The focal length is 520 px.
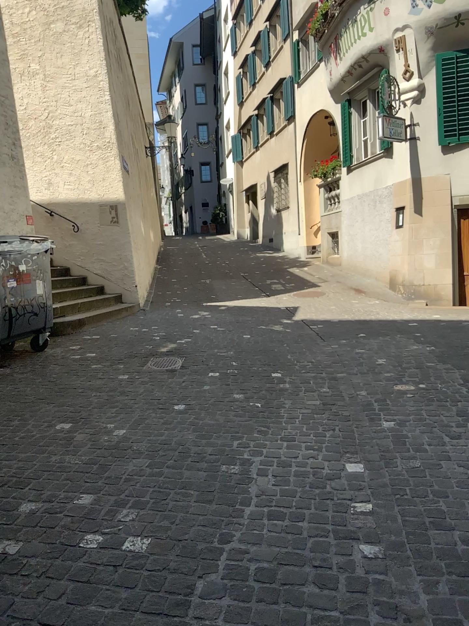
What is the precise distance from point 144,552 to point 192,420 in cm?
153

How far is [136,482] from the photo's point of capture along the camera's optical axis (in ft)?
9.06

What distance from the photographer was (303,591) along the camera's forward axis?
6.26ft

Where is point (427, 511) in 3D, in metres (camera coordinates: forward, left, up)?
(2.40, -0.88, -0.92)

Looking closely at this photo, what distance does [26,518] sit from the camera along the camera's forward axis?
96.3 inches

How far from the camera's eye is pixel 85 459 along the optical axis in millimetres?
3047

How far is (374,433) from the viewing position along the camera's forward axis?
3346 millimetres

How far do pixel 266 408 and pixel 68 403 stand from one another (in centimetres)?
155

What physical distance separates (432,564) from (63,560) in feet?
4.82

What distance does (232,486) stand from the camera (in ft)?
8.84

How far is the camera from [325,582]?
77.0 inches

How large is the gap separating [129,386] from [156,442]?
133 centimetres

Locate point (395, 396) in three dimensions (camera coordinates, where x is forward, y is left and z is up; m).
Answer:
(4.06, -1.25, -0.66)

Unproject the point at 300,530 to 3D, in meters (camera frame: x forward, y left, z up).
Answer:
(2.29, -0.28, -0.96)

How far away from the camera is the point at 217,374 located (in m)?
4.94

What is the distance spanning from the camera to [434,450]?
3.01m

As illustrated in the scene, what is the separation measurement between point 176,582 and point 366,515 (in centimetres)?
92
